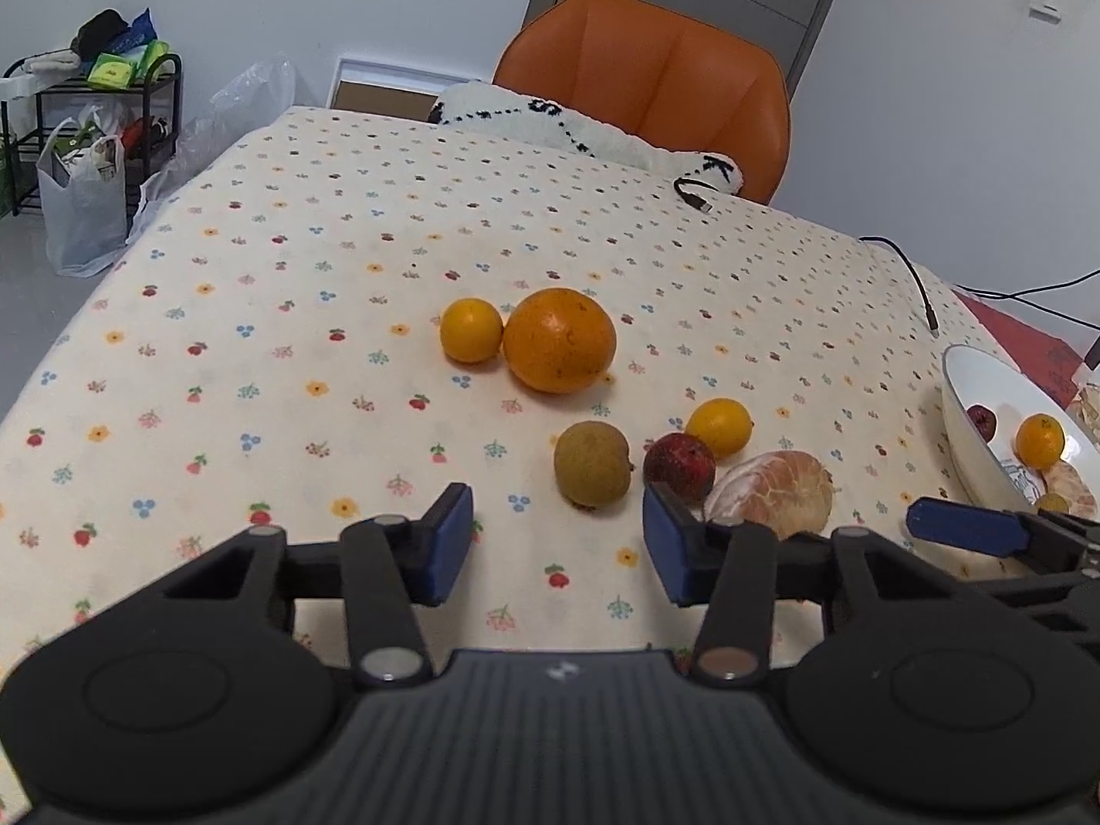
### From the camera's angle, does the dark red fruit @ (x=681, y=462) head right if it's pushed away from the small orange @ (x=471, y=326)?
Yes

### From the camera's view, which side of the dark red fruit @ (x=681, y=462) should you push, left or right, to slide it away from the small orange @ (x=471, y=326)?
Left

